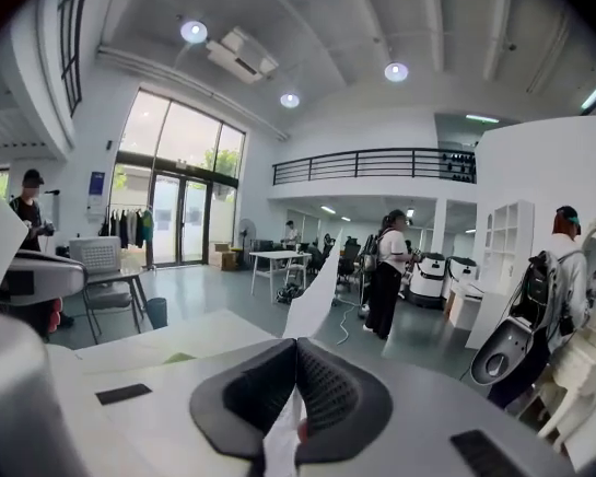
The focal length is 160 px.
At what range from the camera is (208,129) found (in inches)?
189.37

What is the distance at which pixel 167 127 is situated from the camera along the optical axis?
375.3 cm

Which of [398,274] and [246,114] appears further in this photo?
[246,114]

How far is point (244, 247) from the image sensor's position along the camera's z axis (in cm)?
550.5

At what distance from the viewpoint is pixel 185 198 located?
15.168ft

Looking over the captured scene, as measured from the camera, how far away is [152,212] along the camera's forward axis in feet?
12.545

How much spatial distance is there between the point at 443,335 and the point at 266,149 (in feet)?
25.733

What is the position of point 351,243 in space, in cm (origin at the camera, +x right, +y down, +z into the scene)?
(138.2, 11.4, 418.6)

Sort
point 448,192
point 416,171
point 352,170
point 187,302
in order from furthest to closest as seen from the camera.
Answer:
1. point 352,170
2. point 416,171
3. point 448,192
4. point 187,302

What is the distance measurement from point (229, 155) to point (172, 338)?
6.490m

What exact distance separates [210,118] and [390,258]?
6664 millimetres

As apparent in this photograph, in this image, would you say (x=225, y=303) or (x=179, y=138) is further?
(x=179, y=138)

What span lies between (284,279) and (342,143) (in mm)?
4884

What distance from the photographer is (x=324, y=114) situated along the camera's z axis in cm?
569.8

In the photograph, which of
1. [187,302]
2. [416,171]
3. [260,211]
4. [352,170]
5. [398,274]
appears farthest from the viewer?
[260,211]

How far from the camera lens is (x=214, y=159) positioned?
5.162 m

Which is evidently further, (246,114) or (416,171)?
(246,114)

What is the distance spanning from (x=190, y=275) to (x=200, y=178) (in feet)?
10.133

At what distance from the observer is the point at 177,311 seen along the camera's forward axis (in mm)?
2102

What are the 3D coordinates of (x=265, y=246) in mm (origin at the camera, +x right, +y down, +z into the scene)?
(-1191, 290, 5983)

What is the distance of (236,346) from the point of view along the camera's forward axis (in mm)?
521

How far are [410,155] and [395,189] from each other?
1198 mm

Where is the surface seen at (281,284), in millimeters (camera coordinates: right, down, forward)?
(-406, 1141, 3970)
